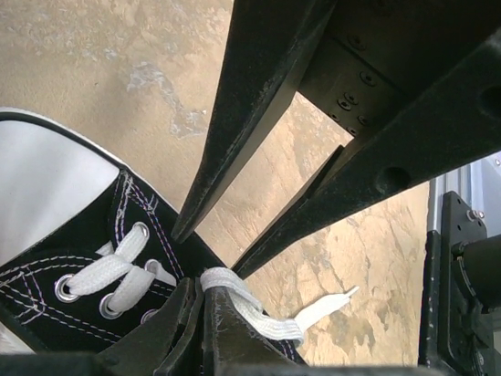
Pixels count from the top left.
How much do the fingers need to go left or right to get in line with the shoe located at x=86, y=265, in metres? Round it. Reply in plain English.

The lateral offset of the shoe located at x=86, y=265 from the gripper fingertips is 0.04 meters left.

